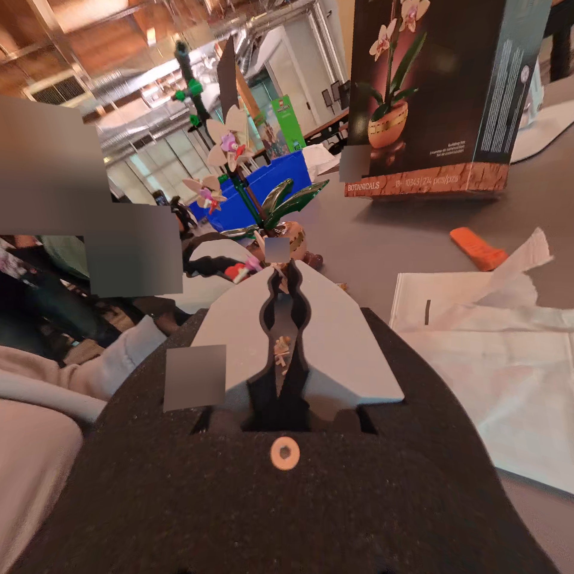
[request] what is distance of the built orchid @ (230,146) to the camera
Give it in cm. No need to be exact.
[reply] Around 21 cm.
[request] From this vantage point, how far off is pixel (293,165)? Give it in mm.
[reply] 630 mm from the camera.
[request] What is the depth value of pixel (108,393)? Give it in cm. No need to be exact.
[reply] Depth: 29 cm.
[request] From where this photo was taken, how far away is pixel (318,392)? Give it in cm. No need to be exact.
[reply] About 7 cm.
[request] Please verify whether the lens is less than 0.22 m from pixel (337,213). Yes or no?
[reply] No.
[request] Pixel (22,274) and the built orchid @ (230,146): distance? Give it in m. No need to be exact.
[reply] Straight line: 1.08 m.
